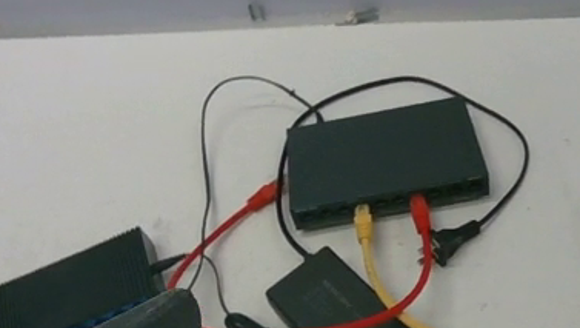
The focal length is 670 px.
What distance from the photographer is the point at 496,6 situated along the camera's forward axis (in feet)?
2.273

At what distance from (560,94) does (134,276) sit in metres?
0.395

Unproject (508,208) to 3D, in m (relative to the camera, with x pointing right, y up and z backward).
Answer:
(0.175, -0.035, -0.516)

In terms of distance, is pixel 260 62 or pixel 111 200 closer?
pixel 111 200

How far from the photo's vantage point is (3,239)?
2.053ft

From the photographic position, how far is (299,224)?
0.536 meters

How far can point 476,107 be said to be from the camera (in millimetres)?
595

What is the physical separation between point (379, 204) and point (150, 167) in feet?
0.753

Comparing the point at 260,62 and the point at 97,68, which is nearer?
the point at 260,62

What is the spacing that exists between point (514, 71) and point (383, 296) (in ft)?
0.946

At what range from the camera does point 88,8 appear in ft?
2.720

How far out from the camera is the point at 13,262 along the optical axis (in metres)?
0.605

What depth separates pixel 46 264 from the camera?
59.4 centimetres

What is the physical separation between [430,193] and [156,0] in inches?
16.90

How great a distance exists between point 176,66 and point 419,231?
1.147ft

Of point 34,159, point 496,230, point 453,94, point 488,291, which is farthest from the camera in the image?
point 34,159

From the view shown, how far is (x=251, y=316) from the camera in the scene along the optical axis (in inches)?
20.06

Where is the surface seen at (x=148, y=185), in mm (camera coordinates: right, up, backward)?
(-122, -20, -627)

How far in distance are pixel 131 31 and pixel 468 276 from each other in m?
0.508

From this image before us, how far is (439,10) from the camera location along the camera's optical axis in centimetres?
71.7

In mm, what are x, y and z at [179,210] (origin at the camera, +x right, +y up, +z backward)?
(-92, -41, -599)

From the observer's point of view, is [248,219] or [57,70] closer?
[248,219]

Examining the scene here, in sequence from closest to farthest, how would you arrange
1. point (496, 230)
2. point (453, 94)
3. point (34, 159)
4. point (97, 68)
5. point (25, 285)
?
point (496, 230), point (25, 285), point (453, 94), point (34, 159), point (97, 68)
